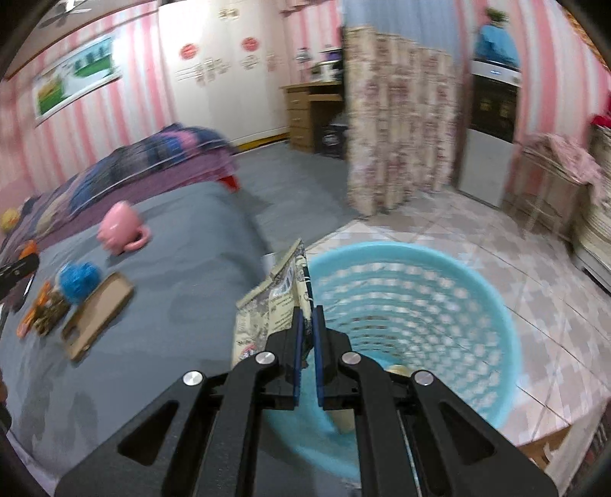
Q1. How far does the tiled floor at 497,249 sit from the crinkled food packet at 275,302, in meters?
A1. Best guess: 1.307 m.

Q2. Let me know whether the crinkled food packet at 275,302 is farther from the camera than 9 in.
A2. no

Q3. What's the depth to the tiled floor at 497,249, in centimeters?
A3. It's about 94.3 cm away.

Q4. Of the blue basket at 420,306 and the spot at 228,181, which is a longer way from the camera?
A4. The more distant is the spot at 228,181.

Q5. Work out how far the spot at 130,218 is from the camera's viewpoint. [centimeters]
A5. It's 32.0 cm away.

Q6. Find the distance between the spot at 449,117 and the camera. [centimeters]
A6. Close to 105.4 cm.

